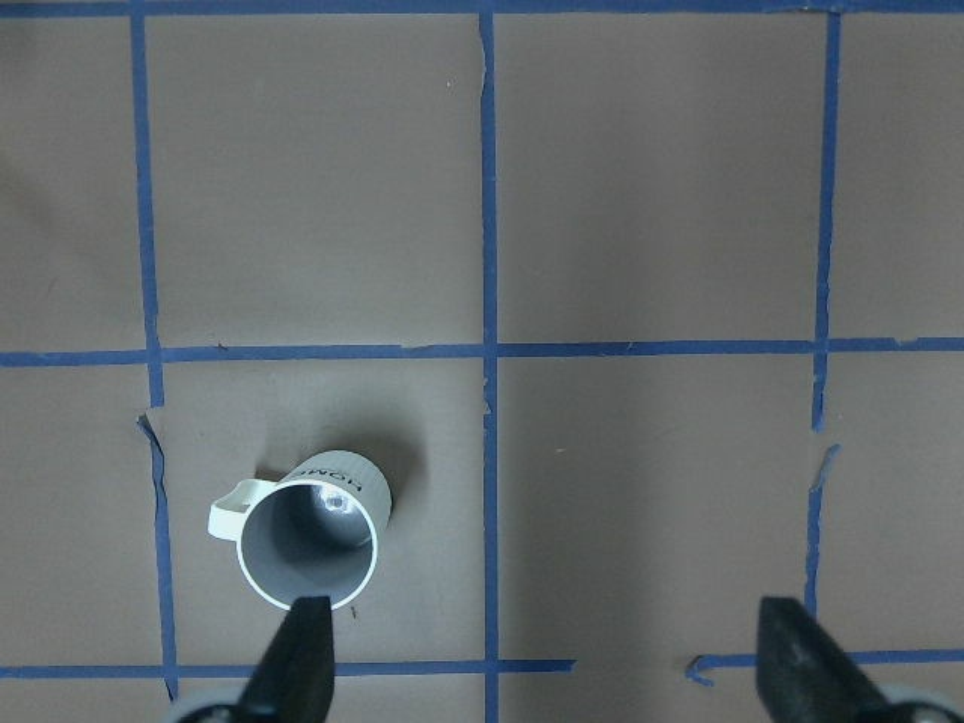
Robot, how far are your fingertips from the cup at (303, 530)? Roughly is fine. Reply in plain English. The cup at (303, 530) sits 15 inches from the gripper's fingertips.
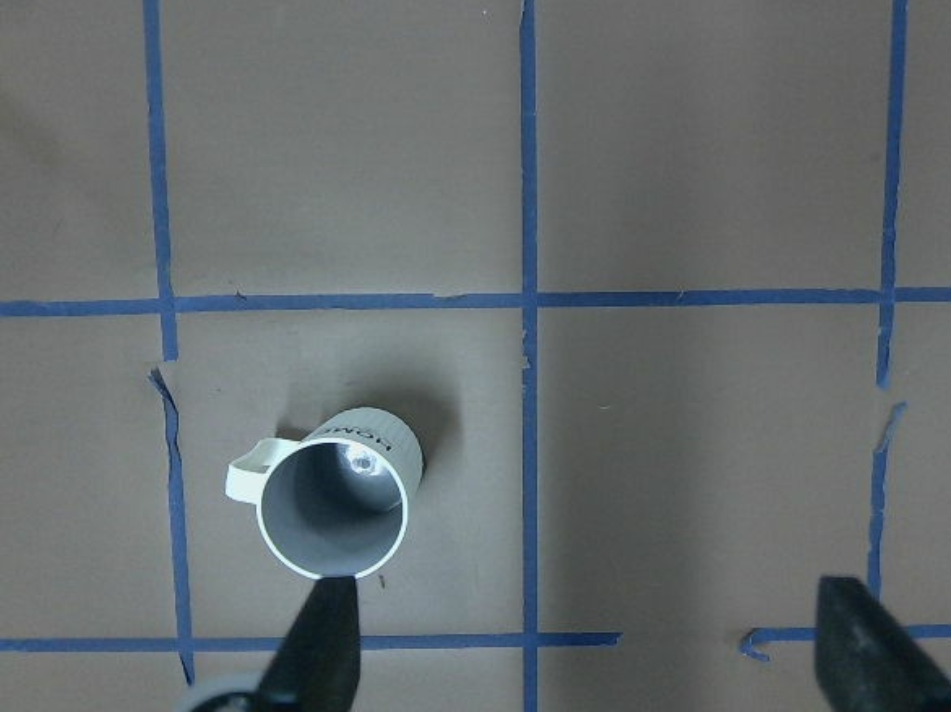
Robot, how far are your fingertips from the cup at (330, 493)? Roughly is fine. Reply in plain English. The cup at (330, 493) sits 15 inches from the gripper's fingertips.
